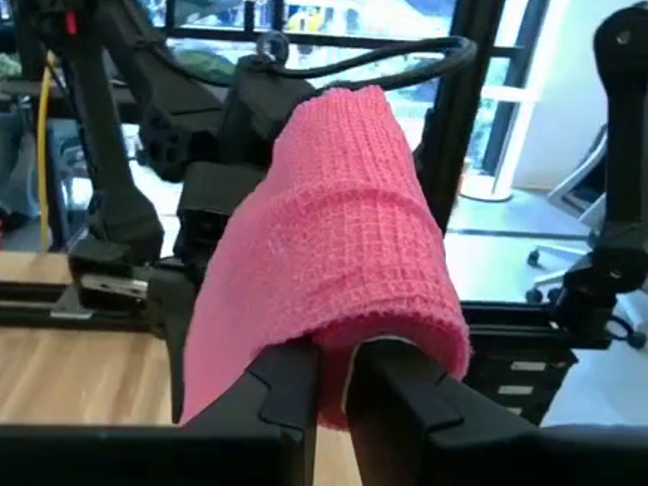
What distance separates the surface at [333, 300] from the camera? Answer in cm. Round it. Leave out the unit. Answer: 9
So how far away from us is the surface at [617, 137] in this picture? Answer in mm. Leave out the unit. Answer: 588
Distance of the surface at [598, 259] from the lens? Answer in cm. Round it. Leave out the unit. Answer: 63
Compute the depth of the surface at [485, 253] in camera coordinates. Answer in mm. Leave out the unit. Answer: 2583
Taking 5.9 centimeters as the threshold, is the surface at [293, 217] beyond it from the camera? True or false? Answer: True
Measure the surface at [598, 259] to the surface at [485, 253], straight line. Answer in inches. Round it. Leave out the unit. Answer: 79
